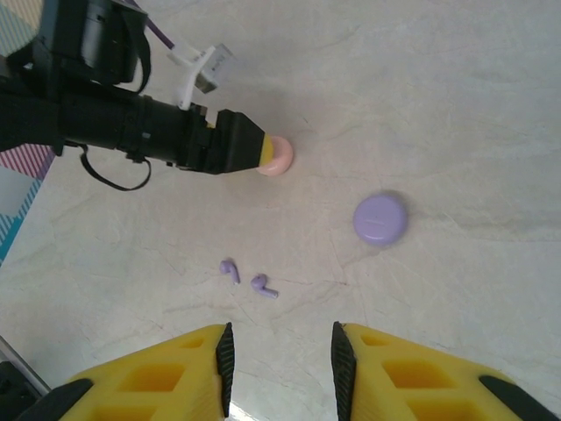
Report the depth value at the charging case at x=379, y=218.
[A] 59 centimetres
[B] 108 centimetres
[C] 32 centimetres

[C] 32 centimetres

How far from the camera would you say pixel x=489, y=121 is?
[A] 18 centimetres
[B] 32 centimetres

[B] 32 centimetres

Could you estimate how far pixel x=47, y=54 is from the camera?
[A] 52 centimetres
[B] 25 centimetres
[C] 6 centimetres
[D] 12 centimetres

[B] 25 centimetres

hey which is further back, pixel x=281, y=335 or pixel x=486, y=322
[A] pixel x=281, y=335
[B] pixel x=486, y=322

[A] pixel x=281, y=335

Taking pixel x=526, y=139 as the reference, how far behind it is pixel x=152, y=175 in depth?
[A] 21 centimetres
[B] 11 centimetres

[A] 21 centimetres

How much is the distance from pixel x=152, y=175 to the charging case at x=379, y=218?
[A] 64 centimetres
[B] 35 centimetres

[B] 35 centimetres

Between pixel x=526, y=139 and pixel x=489, y=121, how far is it?
[A] 2 centimetres
[B] 3 centimetres

[B] 3 centimetres

